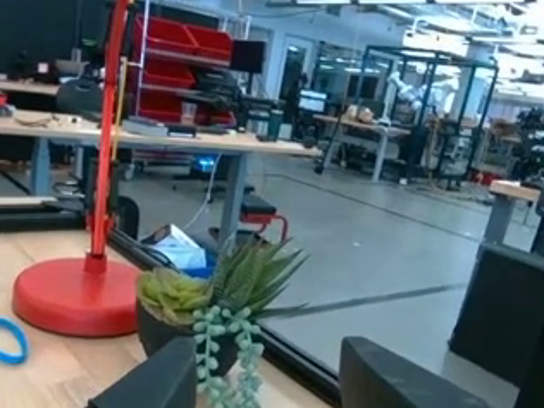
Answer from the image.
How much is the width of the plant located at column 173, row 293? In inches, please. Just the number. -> 2.2
